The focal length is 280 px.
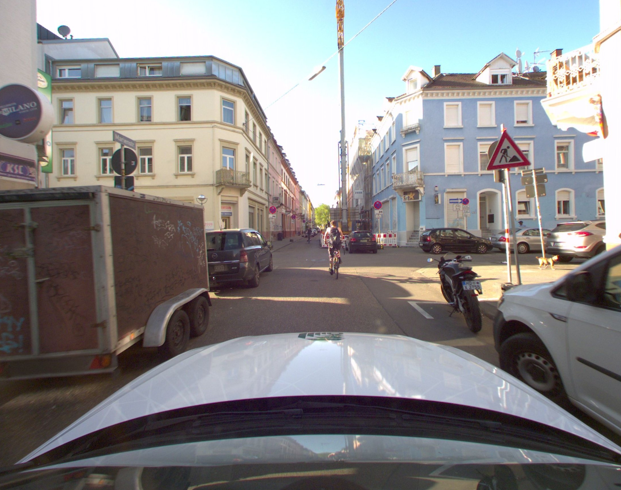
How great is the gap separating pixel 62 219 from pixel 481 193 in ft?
76.1

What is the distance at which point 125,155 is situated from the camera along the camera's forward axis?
5906 mm

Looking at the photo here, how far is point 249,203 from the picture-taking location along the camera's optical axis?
22.9 m

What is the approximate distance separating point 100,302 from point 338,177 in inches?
1084

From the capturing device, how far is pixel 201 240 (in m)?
4.89

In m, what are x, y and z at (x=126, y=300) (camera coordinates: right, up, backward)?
(-1.86, -0.54, -2.88)

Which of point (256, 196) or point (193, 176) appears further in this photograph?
point (256, 196)

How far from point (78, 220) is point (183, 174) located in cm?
1882

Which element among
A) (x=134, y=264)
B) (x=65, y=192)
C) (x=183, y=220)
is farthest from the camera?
(x=183, y=220)

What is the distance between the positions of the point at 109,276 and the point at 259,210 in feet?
80.6

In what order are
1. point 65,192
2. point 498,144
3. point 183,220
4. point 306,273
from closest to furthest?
point 65,192 → point 183,220 → point 498,144 → point 306,273

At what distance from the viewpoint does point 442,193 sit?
745 inches

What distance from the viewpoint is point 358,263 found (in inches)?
467

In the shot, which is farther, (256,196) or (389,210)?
(256,196)

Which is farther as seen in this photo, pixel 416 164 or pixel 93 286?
pixel 416 164

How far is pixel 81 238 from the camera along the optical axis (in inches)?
105

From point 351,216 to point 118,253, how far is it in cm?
2805

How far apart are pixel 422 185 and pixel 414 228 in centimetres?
363

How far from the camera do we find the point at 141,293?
313 centimetres

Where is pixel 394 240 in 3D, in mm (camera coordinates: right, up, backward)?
(6896, 387, -22395)

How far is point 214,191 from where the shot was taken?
64.4ft

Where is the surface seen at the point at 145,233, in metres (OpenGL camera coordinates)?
(-1.94, 0.14, -3.32)

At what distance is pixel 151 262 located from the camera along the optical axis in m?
3.36
